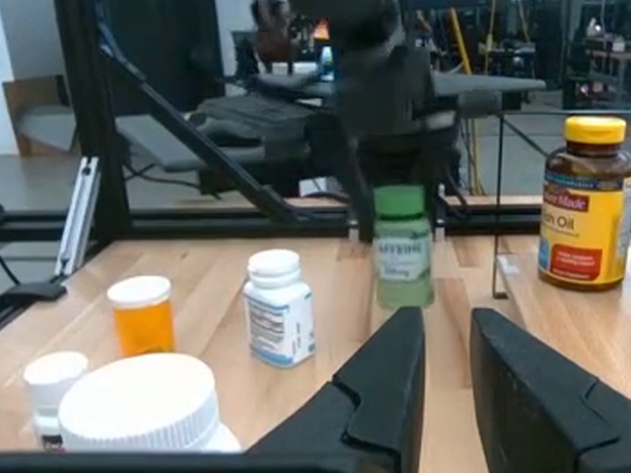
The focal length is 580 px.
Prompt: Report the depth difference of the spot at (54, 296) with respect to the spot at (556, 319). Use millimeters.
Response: ~224mm

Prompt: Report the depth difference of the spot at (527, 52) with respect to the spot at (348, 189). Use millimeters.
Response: ~3907mm

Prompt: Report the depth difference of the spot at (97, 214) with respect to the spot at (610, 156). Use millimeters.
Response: ~354mm

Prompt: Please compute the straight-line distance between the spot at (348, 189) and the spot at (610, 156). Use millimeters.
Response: ~205mm

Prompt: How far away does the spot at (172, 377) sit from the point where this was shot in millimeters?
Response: ~223mm

